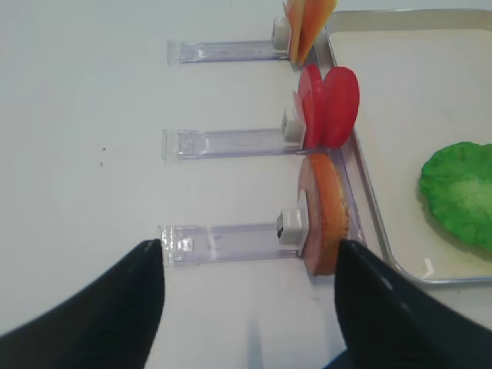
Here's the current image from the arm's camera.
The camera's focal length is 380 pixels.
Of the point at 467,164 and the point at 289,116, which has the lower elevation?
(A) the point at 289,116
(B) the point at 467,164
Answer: (B) the point at 467,164
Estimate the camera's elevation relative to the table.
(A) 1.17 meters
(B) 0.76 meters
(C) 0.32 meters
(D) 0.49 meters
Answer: (C) 0.32 meters
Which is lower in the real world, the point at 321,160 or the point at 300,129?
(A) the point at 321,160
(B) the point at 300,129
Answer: (B) the point at 300,129
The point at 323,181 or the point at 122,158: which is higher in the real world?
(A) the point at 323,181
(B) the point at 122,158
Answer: (A) the point at 323,181
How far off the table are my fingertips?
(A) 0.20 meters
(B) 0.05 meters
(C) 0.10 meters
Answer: (A) 0.20 meters
